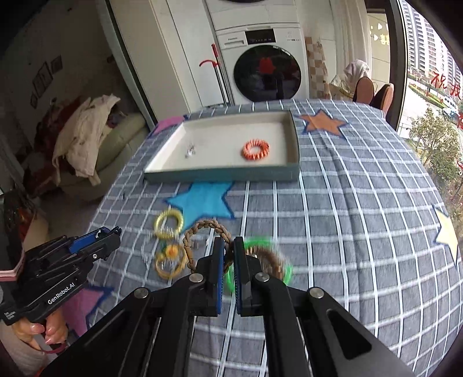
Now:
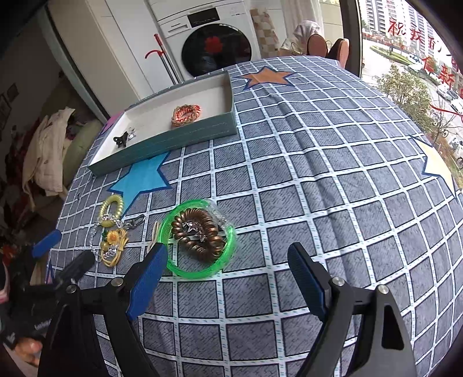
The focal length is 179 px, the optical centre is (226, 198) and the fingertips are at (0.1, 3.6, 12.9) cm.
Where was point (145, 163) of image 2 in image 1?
[208, 187]
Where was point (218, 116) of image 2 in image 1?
[289, 166]
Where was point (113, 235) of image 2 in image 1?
[173, 250]
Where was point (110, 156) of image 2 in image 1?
[174, 170]
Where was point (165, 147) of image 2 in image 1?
[230, 177]
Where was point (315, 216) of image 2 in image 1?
[348, 268]
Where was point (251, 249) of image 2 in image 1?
[300, 285]
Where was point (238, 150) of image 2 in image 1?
[298, 199]
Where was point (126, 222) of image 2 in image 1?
[186, 240]
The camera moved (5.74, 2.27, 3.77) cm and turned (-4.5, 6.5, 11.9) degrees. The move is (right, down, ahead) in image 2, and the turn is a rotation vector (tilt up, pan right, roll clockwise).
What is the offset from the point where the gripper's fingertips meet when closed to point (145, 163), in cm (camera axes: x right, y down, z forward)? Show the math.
Same point in image 1: (208, 187)
Lens distortion: too large to triangulate
Estimated depth ≈ 25.7 cm
Right of the camera ≈ -12.7 cm
Down from the camera ≈ -5.4 cm
From the fingertips = (right, down, depth) - fingertips = (-12.7, -5.4, 25.7) - (0.1, 3.6, 12.9) = (-12.8, -9.0, 12.8) cm
Between the fingers? no
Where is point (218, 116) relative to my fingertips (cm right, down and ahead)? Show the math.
Same point in image 1: (289, 166)
Lens distortion: too large to triangulate
Estimated depth ≈ 20.9 cm
Right of the camera ≈ -1.0 cm
Down from the camera ≈ -10.3 cm
From the fingertips = (right, down, depth) - fingertips = (-1.0, -10.3, 20.9) - (0.1, 3.6, 12.9) = (-1.1, -13.9, 8.0) cm
Between the fingers? no
